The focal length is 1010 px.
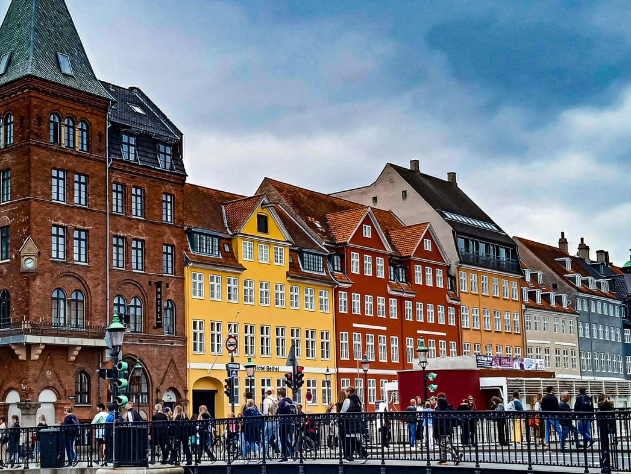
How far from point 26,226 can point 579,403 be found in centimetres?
2601

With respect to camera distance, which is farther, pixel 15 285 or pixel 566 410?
pixel 15 285

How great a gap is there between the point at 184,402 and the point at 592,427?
30130mm

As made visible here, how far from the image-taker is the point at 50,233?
43.5 meters

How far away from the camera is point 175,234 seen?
49952mm

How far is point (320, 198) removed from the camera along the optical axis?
6801 cm

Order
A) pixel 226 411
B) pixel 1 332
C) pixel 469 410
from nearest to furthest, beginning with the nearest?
pixel 469 410 → pixel 1 332 → pixel 226 411

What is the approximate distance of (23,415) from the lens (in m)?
41.3

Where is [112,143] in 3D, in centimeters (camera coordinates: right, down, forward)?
(-971, -448, 4792)

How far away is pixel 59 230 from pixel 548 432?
2946 cm

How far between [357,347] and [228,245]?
11883 mm

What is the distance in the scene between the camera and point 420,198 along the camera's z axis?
235ft

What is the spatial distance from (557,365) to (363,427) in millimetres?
59997

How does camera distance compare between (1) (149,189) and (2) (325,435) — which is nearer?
(2) (325,435)

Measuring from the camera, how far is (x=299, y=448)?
22.8 metres

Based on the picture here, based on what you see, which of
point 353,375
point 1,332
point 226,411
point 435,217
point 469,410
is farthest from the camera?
point 435,217

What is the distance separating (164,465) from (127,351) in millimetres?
21082

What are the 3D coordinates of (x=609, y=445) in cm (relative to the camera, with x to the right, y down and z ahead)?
(500, 356, 1744)

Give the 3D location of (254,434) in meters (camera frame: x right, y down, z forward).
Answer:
(-1.51, 4.84, 24.53)

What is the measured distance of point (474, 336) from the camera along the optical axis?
71132mm

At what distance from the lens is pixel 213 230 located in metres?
52.6

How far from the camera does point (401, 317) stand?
64.9 metres

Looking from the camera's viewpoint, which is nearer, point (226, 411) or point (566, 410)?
point (566, 410)
